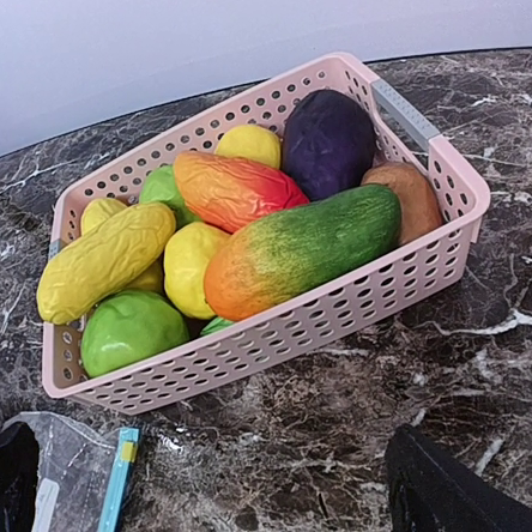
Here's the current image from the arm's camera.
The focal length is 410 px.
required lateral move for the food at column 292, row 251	right
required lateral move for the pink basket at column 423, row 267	right
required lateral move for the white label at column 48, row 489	left
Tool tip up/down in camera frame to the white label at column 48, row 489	down
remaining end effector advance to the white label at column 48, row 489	8.8 centimetres
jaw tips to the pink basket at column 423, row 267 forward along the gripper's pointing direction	12.7 centimetres
